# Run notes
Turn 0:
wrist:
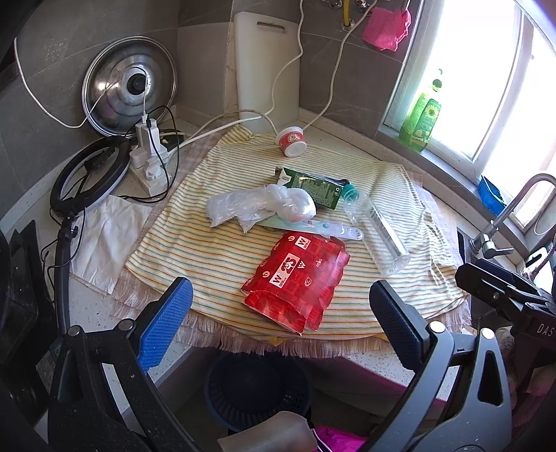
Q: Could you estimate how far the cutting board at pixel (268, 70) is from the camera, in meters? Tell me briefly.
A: It's about 0.471 m away.
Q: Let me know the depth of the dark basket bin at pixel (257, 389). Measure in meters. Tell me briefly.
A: About 0.511 m from the camera.
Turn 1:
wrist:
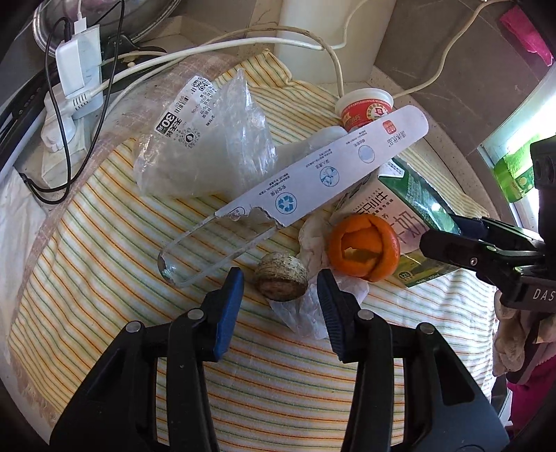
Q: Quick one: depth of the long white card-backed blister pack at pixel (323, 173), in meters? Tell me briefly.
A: Depth: 0.114 m.
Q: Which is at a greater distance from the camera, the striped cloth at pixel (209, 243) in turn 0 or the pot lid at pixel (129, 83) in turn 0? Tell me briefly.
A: It's the pot lid.
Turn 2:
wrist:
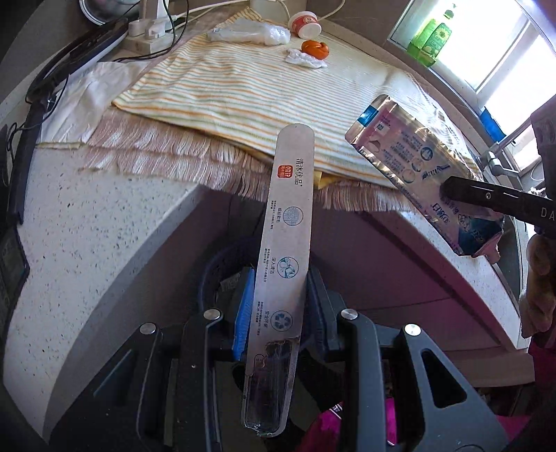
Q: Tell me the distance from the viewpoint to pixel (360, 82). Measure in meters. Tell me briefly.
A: The depth is 0.298 m.
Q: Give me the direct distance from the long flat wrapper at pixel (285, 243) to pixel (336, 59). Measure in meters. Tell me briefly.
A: It's about 0.412 m.
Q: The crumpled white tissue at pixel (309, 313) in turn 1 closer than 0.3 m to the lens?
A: Yes.
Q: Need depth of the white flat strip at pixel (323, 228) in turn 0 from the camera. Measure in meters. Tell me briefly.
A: Roughly 0.323 m from the viewpoint.
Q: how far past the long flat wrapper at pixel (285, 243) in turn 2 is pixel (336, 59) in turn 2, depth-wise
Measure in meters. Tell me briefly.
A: Something like 0.210 m.
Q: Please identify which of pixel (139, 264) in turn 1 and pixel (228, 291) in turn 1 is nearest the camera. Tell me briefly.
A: Closer: pixel (228, 291) in turn 1
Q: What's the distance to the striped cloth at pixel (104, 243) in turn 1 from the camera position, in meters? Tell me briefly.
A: The depth is 0.110 m.
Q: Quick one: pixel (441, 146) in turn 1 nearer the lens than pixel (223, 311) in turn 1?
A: No.
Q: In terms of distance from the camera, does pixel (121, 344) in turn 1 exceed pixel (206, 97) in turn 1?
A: No.
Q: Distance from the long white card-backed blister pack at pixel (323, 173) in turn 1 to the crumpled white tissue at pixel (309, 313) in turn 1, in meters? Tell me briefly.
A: Straight line: 0.087 m.
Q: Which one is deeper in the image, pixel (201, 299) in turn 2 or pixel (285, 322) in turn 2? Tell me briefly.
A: I'd go with pixel (201, 299) in turn 2.
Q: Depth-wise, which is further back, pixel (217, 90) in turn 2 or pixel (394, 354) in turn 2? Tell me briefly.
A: Pixel (217, 90) in turn 2 lies farther out.
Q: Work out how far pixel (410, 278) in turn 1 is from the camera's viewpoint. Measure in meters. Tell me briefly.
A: I'd say 0.156 m.
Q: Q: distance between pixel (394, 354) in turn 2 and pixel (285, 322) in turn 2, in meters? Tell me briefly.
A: I get 0.059 m.
